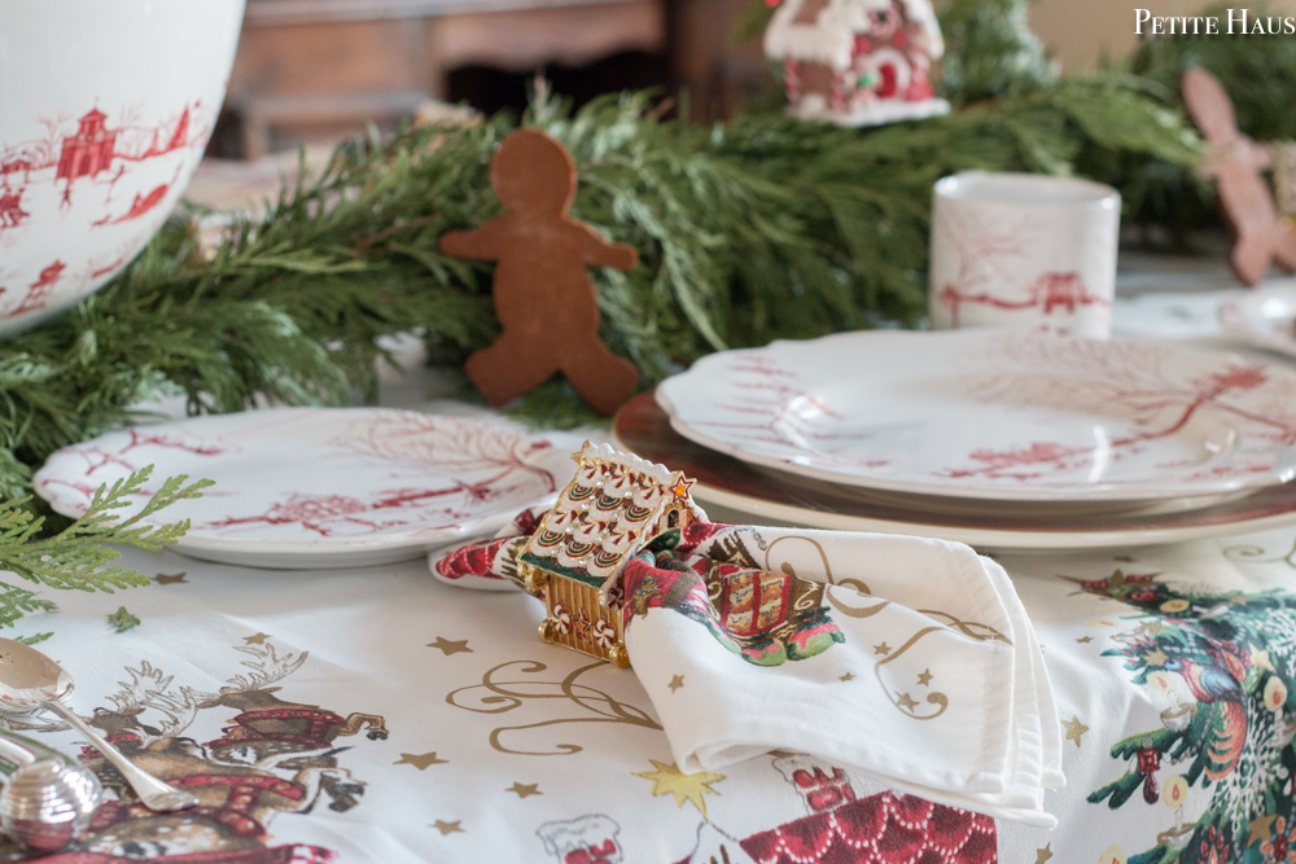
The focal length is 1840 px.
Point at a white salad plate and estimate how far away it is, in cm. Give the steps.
Location: (322, 482)
Edge pixels: (38, 482), (570, 474)
Span in pixels = √((570 - 38)² + (482 - 474)²) = 532 px
Real span ≈ 20.8 cm
Distance from the camera = focal length × real span / span in pixels = 1840 × 20.8 / 532 = 71.9 cm
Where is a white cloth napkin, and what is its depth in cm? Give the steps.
Location: (837, 659)
Edge pixels: (438, 561), (1060, 727)
Span in pixels = √((1060 - 438)² + (727 - 561)²) = 644 px
Real span ≈ 19.5 cm
Distance from the camera = focal length × real span / span in pixels = 1840 × 19.5 / 644 = 55.7 cm
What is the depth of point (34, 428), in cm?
75.3
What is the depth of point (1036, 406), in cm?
79.7
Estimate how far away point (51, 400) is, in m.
0.751
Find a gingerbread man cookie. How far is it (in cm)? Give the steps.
Location: (544, 280)
Edge pixels: (519, 130), (596, 409)
Span in pixels = √((596 - 519)² + (409 - 130)²) = 289 px
Real span ≈ 13.8 cm
Distance from the camera = focal length × real span / span in pixels = 1840 × 13.8 / 289 = 87.9 cm
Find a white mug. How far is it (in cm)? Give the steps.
Location: (1024, 253)
Edge pixels: (932, 244), (1115, 263)
Span in pixels = √((1115 - 932)² + (263 - 244)²) = 184 px
Real span ≈ 9.0 cm
Distance from the camera = focal length × real span / span in pixels = 1840 × 9.0 / 184 = 90.0 cm
